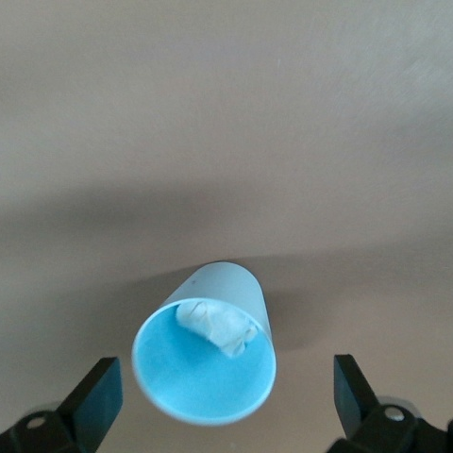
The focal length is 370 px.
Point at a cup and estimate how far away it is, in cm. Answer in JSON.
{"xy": [201, 386], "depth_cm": 21.8}
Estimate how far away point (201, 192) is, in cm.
25.3
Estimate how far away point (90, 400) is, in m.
0.120
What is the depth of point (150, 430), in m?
0.310
